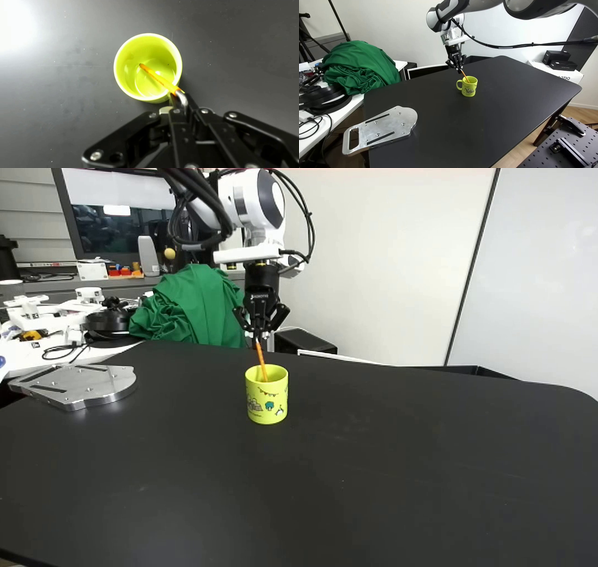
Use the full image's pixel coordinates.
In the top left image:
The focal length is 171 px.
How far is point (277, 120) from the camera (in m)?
0.27
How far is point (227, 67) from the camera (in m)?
0.29
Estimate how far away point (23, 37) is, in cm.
35.5
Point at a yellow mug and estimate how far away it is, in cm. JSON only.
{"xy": [150, 44], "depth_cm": 23.9}
